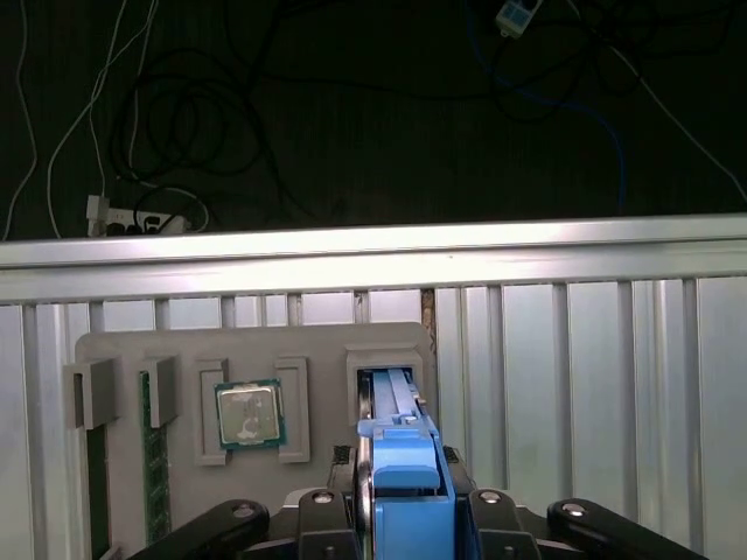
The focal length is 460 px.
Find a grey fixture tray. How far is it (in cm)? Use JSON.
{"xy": [130, 350], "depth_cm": 26.7}
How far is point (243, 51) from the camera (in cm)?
110.1
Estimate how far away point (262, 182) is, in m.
1.107
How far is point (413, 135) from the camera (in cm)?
110.8
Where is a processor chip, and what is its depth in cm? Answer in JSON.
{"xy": [248, 415], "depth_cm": 25.6}
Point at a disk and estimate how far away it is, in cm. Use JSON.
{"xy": [391, 393], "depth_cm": 19.7}
